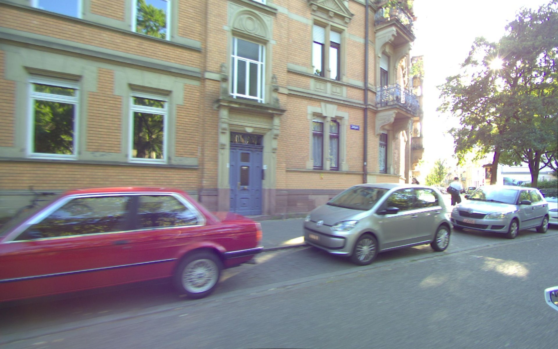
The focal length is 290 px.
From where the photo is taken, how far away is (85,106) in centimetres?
763

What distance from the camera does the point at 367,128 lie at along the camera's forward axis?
12.8 meters

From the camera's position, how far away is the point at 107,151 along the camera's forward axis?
25.8 feet

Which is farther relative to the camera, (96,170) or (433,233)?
(96,170)

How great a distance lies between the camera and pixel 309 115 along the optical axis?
11.3 metres

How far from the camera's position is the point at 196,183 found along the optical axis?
9.09 m

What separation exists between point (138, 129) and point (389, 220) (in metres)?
13.0

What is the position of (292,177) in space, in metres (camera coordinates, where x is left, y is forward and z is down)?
(-0.43, 10.91, 0.04)

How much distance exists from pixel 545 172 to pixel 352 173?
199 ft

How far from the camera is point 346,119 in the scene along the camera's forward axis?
40.3 ft

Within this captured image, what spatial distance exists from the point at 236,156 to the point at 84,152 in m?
4.32

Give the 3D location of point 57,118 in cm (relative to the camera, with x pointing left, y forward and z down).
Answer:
(966, 1238, -241)

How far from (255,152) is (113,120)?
4430 millimetres

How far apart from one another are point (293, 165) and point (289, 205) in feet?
4.78

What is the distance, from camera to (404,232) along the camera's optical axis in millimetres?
5803

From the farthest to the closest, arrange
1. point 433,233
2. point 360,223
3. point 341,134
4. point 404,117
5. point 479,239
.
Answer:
point 404,117 > point 341,134 > point 479,239 > point 433,233 > point 360,223

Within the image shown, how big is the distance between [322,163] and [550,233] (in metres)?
7.56

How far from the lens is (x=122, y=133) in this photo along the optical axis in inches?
318

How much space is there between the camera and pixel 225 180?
9448mm

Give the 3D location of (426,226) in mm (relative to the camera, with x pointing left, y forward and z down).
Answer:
(-3237, 6372, 1077)

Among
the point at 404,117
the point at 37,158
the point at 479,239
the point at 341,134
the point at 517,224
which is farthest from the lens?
the point at 404,117

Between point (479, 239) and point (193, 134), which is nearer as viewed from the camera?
point (479, 239)

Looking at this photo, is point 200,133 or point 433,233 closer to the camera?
point 433,233
